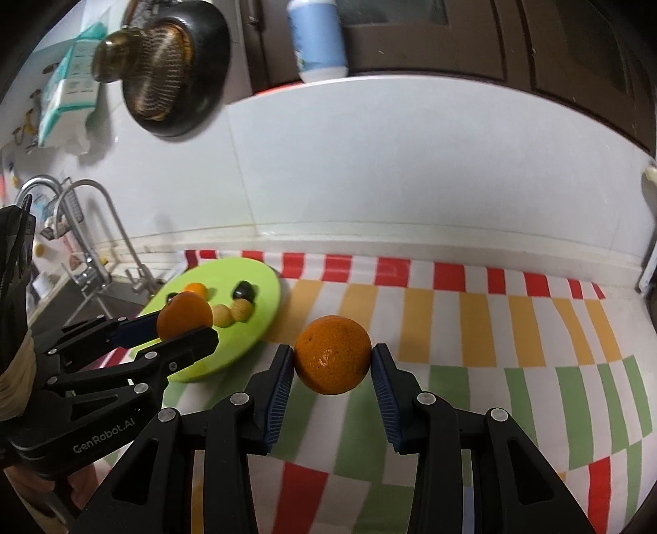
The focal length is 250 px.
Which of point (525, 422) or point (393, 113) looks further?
point (393, 113)

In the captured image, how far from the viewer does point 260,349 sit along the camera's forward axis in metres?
0.256

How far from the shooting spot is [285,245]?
35.4 centimetres

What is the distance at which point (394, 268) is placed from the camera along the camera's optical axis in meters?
0.318

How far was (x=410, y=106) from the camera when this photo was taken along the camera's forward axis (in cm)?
21.3

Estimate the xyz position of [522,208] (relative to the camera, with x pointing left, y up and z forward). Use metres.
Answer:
(-0.241, 0.094, 0.243)

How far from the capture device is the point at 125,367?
0.267 ft

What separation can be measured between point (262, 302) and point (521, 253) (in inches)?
13.37

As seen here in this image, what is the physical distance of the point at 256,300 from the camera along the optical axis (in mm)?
299

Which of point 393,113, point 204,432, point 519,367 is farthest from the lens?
point 393,113

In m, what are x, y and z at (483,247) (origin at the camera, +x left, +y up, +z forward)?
(-0.192, 0.044, 0.278)

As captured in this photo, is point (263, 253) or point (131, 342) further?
point (263, 253)

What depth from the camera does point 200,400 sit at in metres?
0.208

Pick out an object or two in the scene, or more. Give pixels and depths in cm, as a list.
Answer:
- plate (255,328): 25.7 cm

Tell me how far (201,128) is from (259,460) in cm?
39.9

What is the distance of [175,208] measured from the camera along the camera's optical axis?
0.378m

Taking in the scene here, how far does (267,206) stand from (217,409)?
31.4 cm

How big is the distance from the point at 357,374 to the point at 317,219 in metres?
0.261
